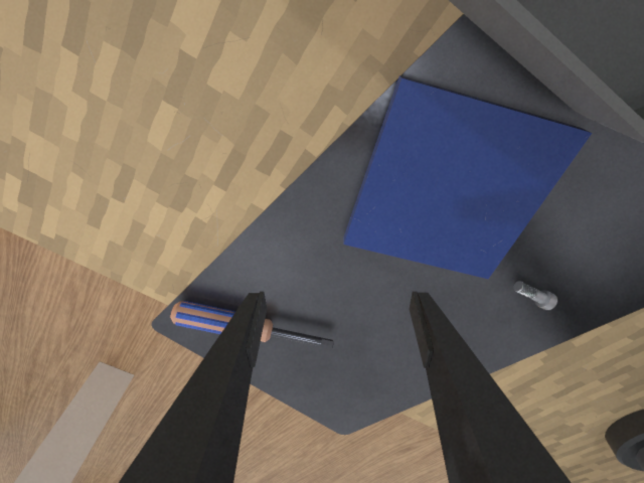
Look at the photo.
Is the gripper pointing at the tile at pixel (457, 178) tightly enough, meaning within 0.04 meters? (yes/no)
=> No
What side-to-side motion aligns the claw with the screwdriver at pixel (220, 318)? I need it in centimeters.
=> From here, 8.6 centimeters left.
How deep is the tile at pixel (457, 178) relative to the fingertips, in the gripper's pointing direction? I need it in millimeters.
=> Looks like 71 millimeters.
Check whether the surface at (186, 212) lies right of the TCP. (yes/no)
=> No
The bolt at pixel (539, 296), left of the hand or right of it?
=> For the bolt at pixel (539, 296), it's right.
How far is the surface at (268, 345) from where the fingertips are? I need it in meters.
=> It's 0.172 meters.
